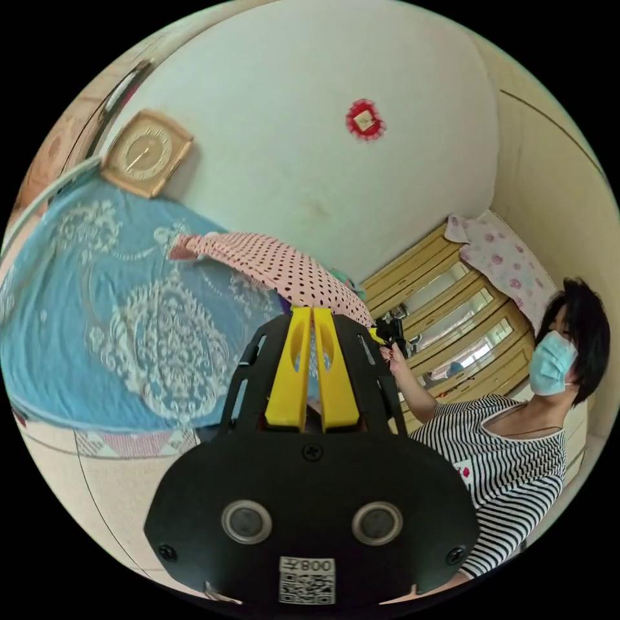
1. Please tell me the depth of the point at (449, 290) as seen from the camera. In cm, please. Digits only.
163.4
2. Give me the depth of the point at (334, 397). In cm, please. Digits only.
6.9
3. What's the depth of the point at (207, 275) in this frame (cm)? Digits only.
66.9
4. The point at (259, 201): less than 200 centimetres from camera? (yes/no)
Yes
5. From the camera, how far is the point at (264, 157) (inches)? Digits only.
29.0
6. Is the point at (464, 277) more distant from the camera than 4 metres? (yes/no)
No
